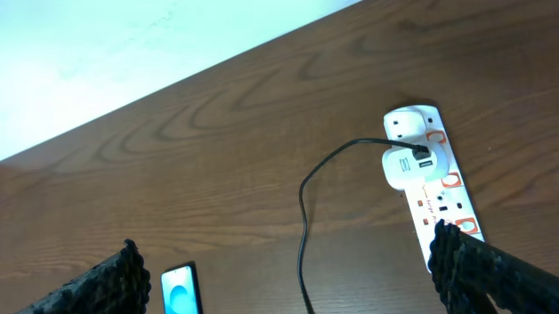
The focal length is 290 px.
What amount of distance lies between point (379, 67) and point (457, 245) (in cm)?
39.6

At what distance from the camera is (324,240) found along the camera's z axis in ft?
1.346

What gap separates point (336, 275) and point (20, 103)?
72.3 centimetres

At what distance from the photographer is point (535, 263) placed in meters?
0.309

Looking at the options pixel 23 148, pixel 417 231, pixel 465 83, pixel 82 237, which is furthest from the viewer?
pixel 23 148

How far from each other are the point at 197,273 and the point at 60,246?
41.1 centimetres

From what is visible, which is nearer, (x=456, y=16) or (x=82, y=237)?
(x=456, y=16)

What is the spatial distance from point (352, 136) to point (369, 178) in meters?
0.067

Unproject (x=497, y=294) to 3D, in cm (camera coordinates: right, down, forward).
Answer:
(4.9, 3.1, 6.5)

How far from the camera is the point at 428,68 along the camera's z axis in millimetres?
399

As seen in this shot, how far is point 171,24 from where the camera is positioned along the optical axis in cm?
46.2

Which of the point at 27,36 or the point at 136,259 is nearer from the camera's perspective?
the point at 136,259

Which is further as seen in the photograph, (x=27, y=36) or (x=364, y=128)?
(x=27, y=36)

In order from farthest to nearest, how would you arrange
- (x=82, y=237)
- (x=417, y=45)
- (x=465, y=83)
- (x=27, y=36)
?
(x=82, y=237) → (x=27, y=36) → (x=417, y=45) → (x=465, y=83)

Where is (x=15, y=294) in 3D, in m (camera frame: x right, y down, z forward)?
(-0.649, 0.340, 0.705)

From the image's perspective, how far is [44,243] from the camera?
69.8cm

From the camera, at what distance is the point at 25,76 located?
1.735ft

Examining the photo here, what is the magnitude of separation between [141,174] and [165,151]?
0.252ft

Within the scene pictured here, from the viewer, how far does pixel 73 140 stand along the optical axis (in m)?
0.738

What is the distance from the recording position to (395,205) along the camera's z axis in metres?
0.380

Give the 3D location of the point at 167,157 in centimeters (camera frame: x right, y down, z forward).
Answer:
(-22.4, 0.0, 57.8)

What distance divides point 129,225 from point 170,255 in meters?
0.131

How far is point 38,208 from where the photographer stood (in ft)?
2.433
